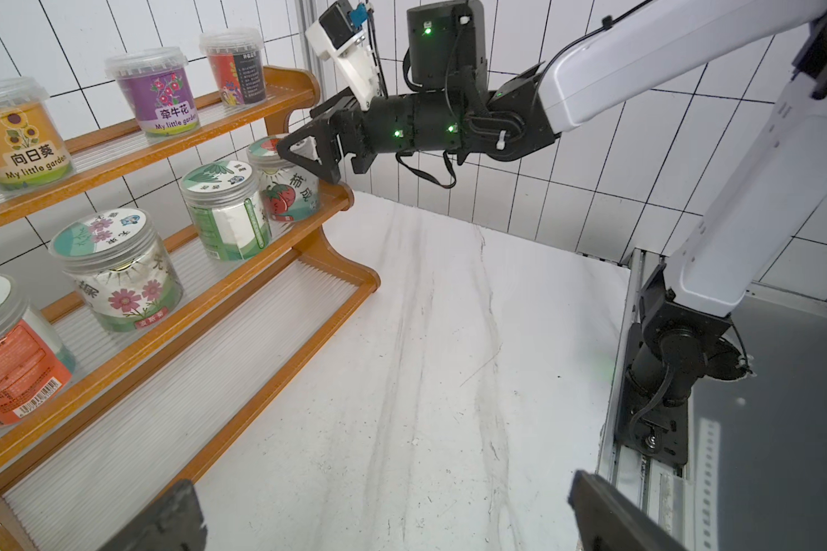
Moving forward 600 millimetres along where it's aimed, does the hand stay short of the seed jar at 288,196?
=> no
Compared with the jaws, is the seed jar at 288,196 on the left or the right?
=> left
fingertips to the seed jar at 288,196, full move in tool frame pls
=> left 111 millimetres / down 36 millimetres / forward 397 millimetres
